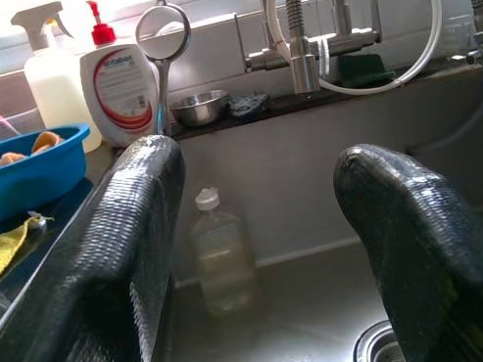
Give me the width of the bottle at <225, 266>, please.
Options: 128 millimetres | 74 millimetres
74 millimetres
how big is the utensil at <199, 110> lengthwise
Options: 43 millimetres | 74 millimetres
74 millimetres
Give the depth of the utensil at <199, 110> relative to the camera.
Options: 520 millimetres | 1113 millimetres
520 millimetres
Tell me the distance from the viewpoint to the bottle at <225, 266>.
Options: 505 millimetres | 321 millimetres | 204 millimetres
505 millimetres
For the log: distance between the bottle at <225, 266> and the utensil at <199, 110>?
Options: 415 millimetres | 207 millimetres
207 millimetres
